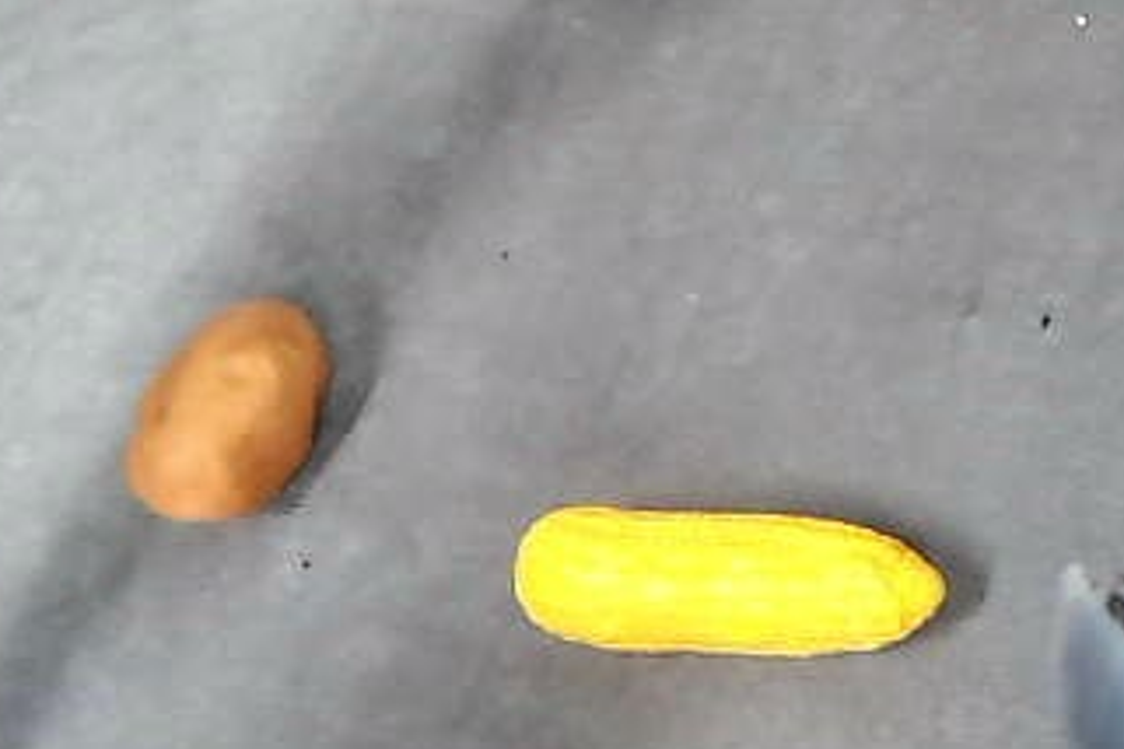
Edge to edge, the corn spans 4.0 cm.
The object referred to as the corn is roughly 13.0 cm long.
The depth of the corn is 46.4 cm.
